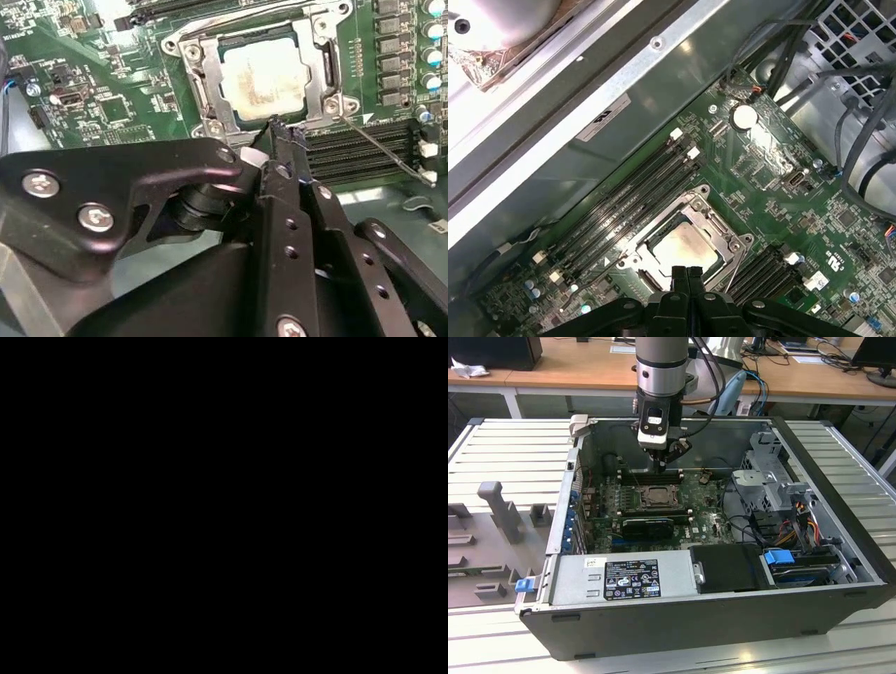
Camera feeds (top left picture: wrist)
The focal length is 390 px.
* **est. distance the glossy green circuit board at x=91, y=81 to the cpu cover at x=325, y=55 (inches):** 5
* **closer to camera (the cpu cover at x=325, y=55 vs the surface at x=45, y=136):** cpu cover at x=325, y=55
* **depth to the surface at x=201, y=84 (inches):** 9
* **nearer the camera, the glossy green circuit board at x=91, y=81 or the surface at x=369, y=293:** surface at x=369, y=293
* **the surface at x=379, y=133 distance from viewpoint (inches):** 9
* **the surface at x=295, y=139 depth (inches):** 6
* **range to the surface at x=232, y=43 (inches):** 8
